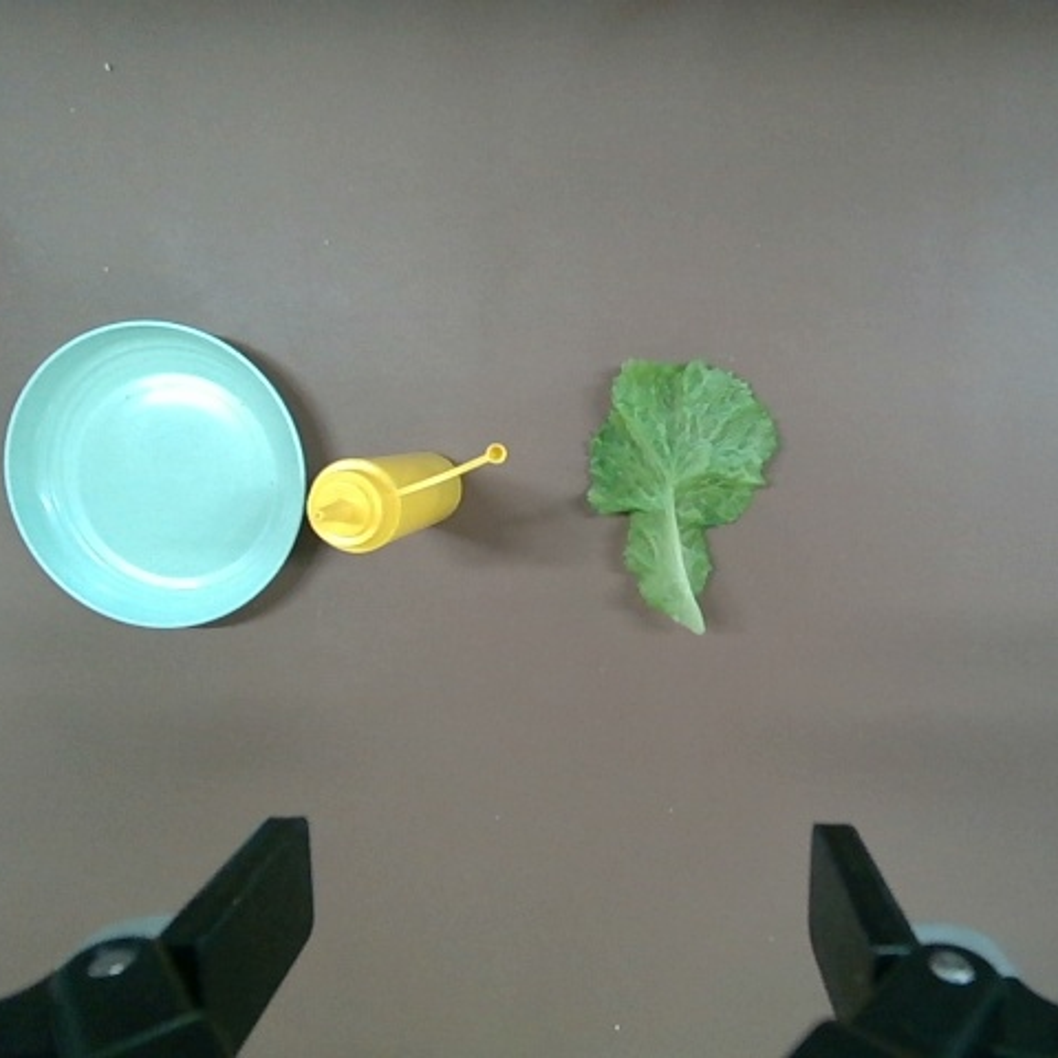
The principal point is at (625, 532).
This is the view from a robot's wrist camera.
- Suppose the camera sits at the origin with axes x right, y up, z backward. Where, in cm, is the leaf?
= (3.9, 5.7, -53.8)
